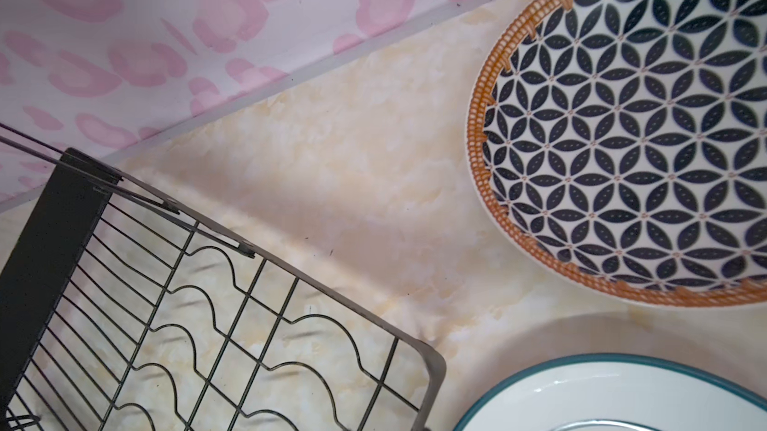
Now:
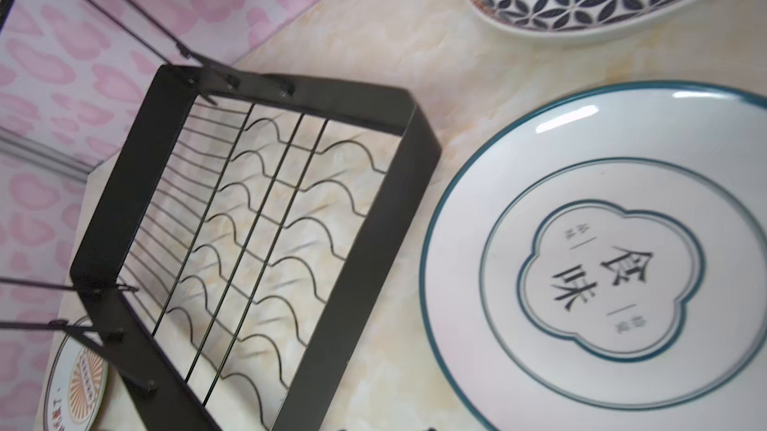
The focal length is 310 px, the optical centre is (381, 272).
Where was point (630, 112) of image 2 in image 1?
[666, 389]
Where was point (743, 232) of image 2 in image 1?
out of view
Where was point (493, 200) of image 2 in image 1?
out of view
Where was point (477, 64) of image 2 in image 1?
[480, 242]
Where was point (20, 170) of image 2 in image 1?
out of view
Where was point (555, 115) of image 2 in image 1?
[582, 369]
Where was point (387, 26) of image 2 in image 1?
[370, 155]
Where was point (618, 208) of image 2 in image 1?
out of view
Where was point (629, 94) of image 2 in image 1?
[667, 372]
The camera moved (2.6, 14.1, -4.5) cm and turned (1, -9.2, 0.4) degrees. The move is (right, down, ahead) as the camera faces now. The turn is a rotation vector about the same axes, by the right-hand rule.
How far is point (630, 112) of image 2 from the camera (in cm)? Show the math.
Same point in image 1: (666, 389)
Lens distortion: small, but non-square pixels can throw off triangulation
Depth ≈ 17.4 cm
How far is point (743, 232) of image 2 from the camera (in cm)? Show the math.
Same point in image 1: out of view, so can't triangulate
Depth ≈ 14.8 cm
